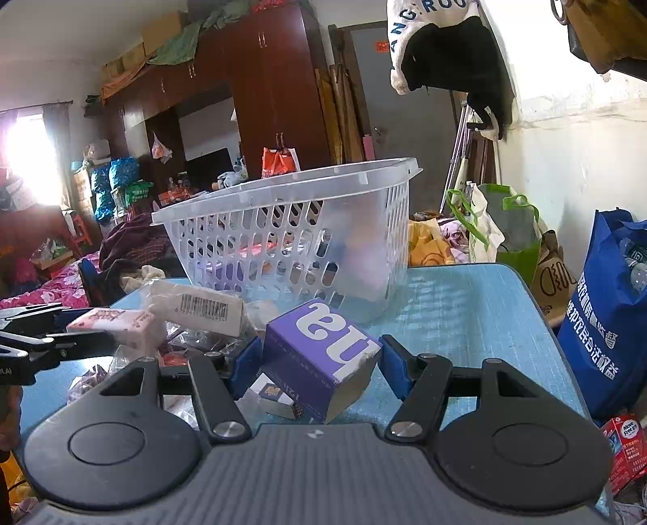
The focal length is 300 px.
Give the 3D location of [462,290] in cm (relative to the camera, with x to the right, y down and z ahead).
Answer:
(14.0, 2.1, 27.3)

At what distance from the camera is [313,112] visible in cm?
216.1

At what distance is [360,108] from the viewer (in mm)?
2395

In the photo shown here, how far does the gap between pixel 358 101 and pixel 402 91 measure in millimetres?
1515

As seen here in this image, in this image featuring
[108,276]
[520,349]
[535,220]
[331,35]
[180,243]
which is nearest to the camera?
[520,349]

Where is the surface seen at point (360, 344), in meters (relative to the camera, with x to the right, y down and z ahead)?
(0.017, 0.031, 0.124)

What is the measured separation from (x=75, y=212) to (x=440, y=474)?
3.945 m

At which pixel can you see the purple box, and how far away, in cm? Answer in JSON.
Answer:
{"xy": [319, 364], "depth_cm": 11.2}

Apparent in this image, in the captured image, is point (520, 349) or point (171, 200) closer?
point (520, 349)

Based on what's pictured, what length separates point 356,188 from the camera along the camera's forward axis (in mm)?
195

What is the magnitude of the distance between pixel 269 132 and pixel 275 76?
498 millimetres

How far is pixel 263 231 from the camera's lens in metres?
0.254

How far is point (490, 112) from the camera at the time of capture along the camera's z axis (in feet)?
3.196

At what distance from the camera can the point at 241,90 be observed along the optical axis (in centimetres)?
219.9

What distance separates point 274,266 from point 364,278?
0.269ft

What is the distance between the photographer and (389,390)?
6.98 inches

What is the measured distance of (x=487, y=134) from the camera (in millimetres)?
1090

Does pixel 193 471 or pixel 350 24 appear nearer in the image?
pixel 193 471
